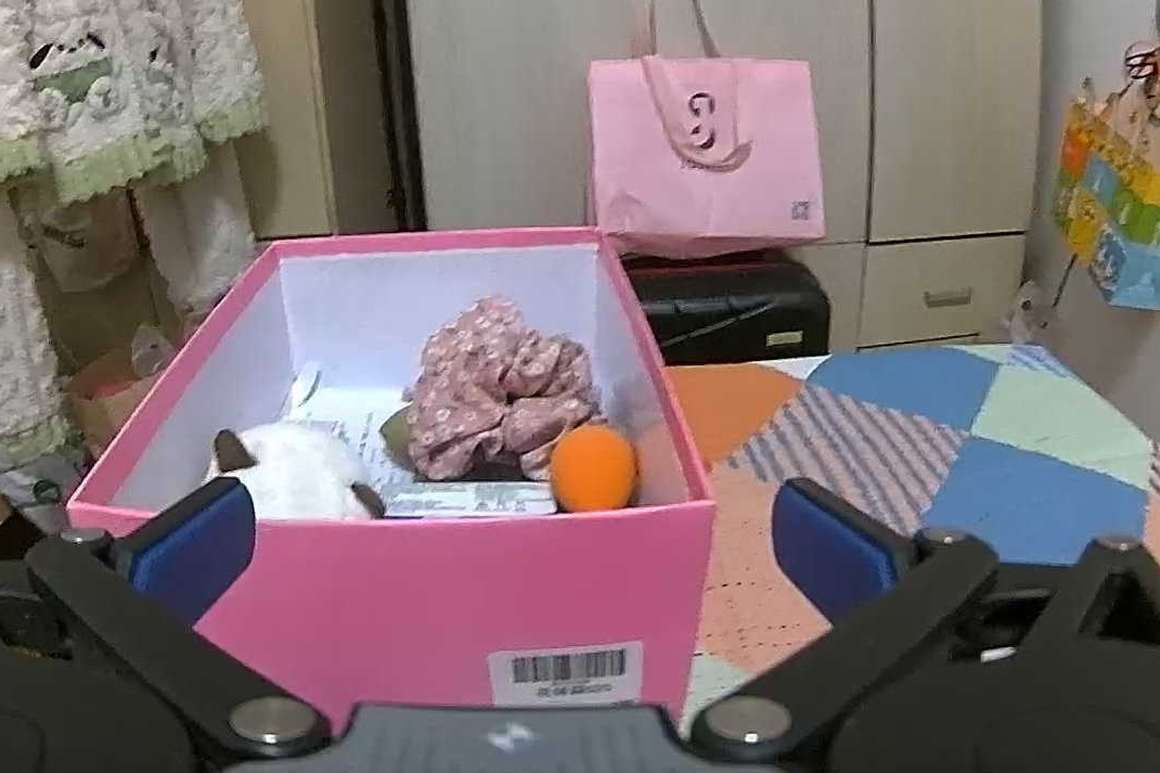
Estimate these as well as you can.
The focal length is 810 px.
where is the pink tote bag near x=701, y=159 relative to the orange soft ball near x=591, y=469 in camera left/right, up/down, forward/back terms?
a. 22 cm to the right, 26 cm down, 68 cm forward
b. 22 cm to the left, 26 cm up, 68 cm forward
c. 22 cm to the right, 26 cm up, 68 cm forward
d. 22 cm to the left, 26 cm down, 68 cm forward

c. 22 cm to the right, 26 cm up, 68 cm forward

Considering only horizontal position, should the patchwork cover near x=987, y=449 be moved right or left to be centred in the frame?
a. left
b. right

a. left

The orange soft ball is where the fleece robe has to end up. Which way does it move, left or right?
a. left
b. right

b. right

